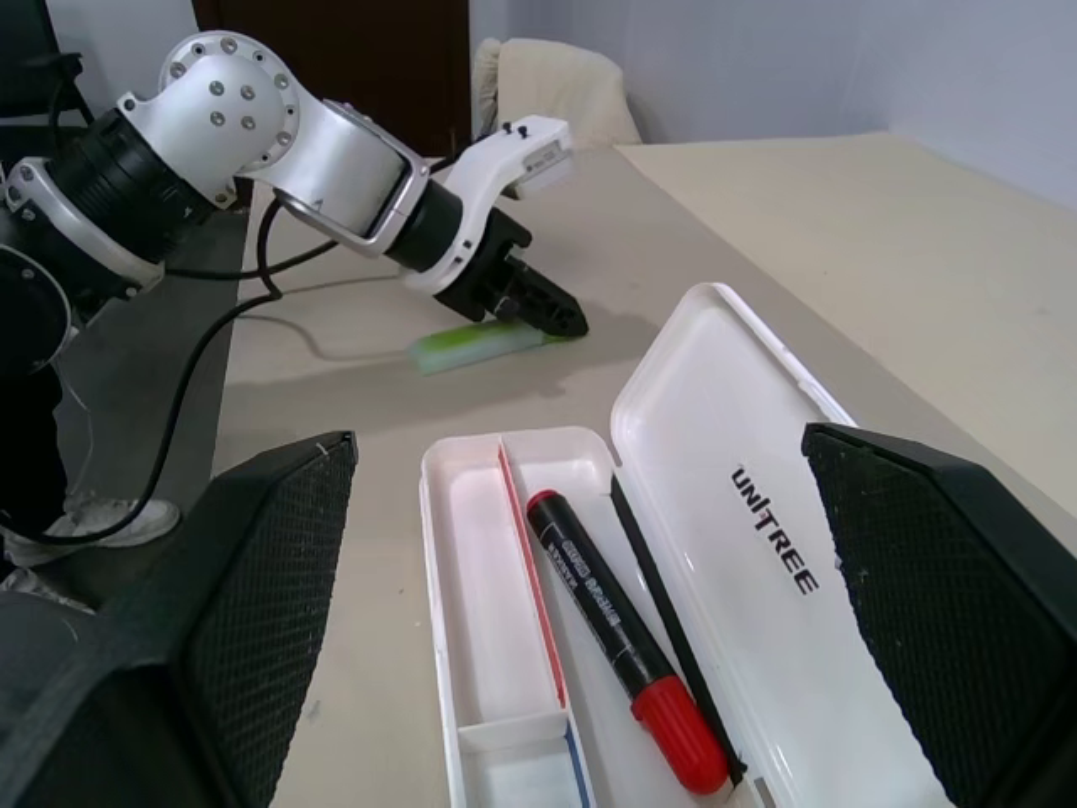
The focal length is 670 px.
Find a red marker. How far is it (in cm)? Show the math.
Pixel: (663, 706)
Edge pixels: (607, 654), (647, 629)
Size in the image = sqrt((647 - 607)**2 + (654 - 629)**2) = 47 px
Physical size ~ 1.6 cm
Depth = focal length * physical size / size in the image = 670 * 1.6 / 47 = 22.8 cm
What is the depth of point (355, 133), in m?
0.295
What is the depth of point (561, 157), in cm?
36.3
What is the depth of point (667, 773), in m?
0.208
